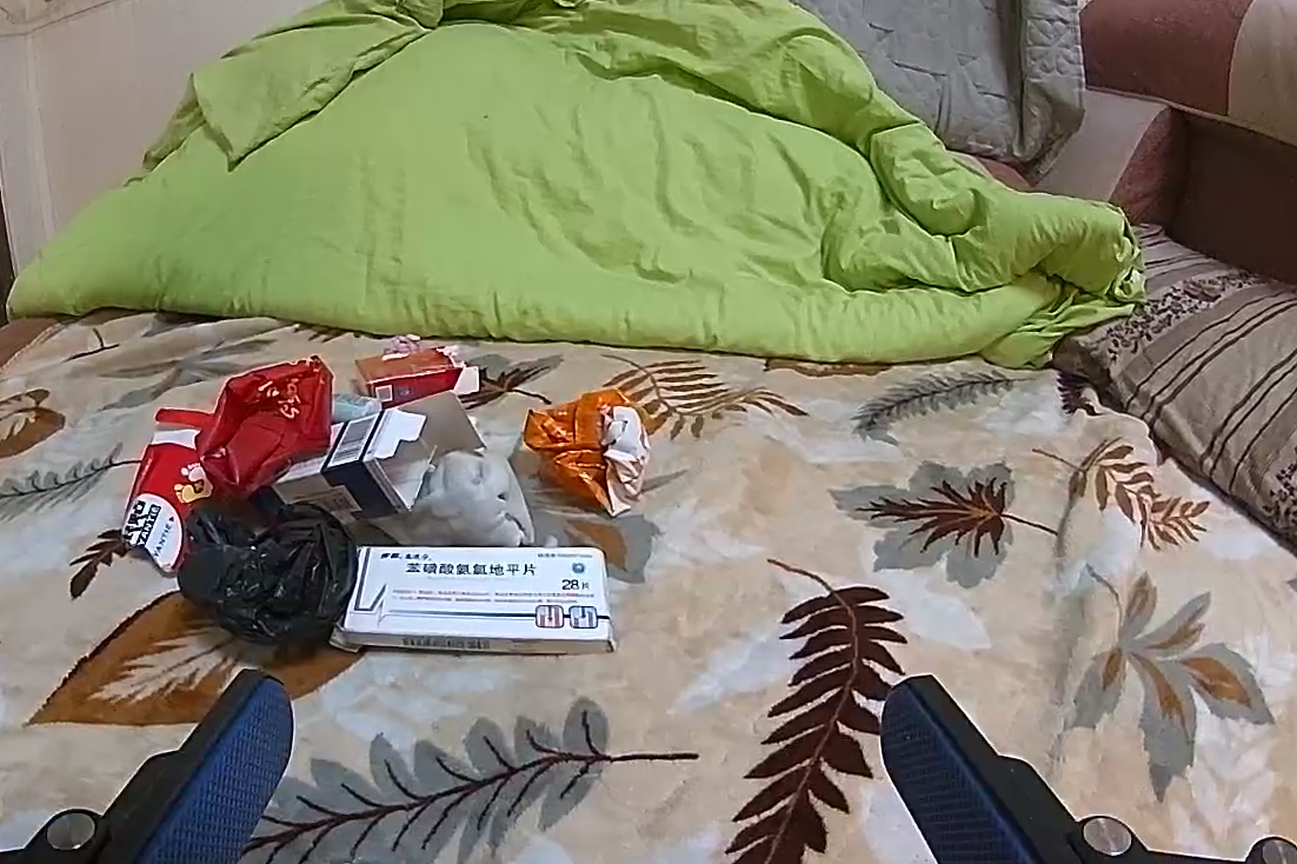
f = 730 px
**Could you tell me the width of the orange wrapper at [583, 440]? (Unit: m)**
0.059 m

